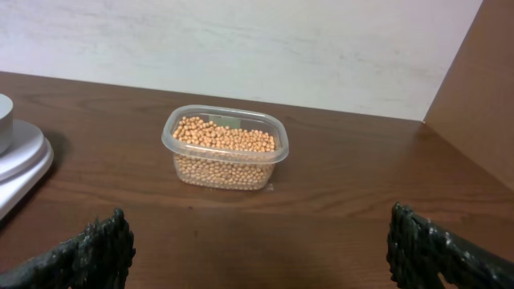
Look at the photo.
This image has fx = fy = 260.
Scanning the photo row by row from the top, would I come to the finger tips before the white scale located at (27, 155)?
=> no
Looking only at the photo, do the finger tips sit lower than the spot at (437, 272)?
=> no
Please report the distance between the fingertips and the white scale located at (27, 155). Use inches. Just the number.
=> 12.8
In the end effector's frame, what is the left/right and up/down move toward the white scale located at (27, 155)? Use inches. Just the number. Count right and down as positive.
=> -10.1, 2.5
